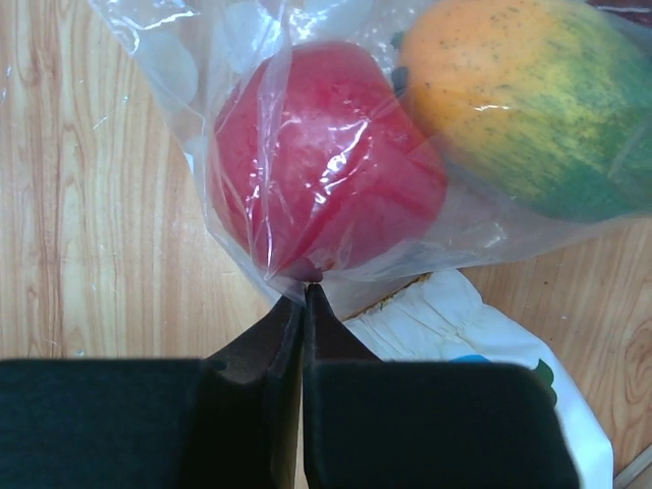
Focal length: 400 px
### Could you tell me the width of the red apple @ x=318, y=188? Tell me briefly.
Approximately 2.5 inches.

### Please tell me the depth of the red apple @ x=318, y=188 as seen from the camera. Tell me briefly.
It's about 4.3 inches away.

